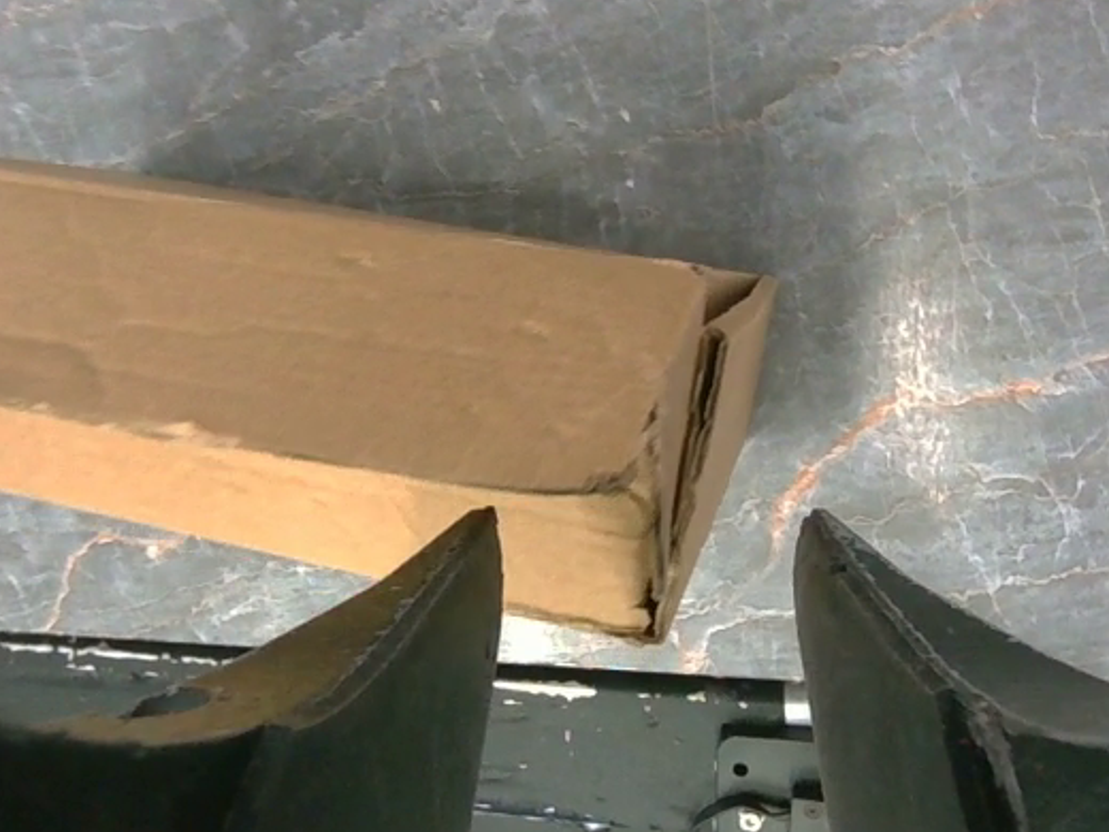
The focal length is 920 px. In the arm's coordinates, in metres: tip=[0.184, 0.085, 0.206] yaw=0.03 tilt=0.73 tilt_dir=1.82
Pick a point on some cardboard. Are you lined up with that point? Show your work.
Cardboard: at (274, 376)
Spot straight below the gripper: (753, 376)
Offset right in the picture ≈ -0.060 m
Offset up in the picture ≈ 0.024 m
Picture right, in the arm's axes = (cos(yaw), sin(yaw)) = (cos(0.03), sin(0.03)) = (1.000, 0.030)
Picture up, in the arm's axes = (-sin(yaw), cos(yaw)) = (-0.030, 1.000)
Move = offset right * picture right + offset up * picture up = -0.060 * (1.000, 0.030) + 0.024 * (-0.030, 1.000) = (-0.061, 0.022) m
New position = tip + move = (0.184, 0.085) + (-0.061, 0.022) = (0.123, 0.107) m
Length of the move = sqrt((-0.061)^2 + 0.022^2) = 0.065 m
Lined up (within 0.02 m)? 0.065 >= 0.02, so no
